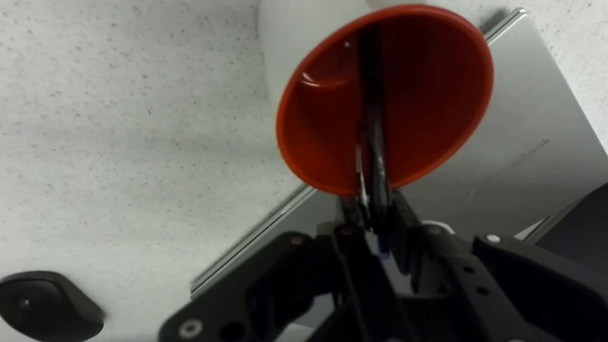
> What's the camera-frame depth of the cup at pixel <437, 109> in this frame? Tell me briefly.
0.155m.
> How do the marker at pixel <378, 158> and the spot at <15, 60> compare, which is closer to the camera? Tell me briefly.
Should be the marker at pixel <378, 158>.
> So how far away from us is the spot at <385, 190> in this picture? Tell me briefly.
Estimated at 0.148m.
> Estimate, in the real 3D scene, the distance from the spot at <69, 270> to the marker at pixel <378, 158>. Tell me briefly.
Estimated: 0.318m.
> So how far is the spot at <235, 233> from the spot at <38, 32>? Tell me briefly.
approx 0.208m
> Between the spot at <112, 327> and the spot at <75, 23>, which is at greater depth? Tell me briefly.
The spot at <112, 327>, I'd say.
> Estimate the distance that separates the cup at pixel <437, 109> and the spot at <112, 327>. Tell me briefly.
The distance is about 0.434m.
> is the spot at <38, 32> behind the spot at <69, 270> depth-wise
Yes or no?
no
